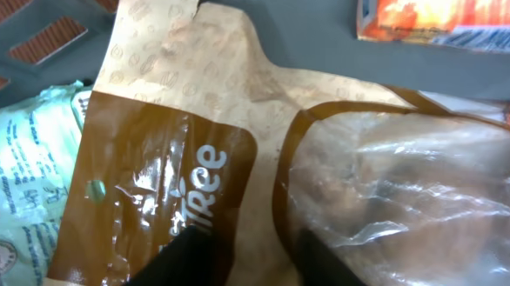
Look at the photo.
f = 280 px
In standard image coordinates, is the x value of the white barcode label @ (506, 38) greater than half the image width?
yes
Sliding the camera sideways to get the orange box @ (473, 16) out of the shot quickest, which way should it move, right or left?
left
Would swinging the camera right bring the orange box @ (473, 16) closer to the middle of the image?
yes
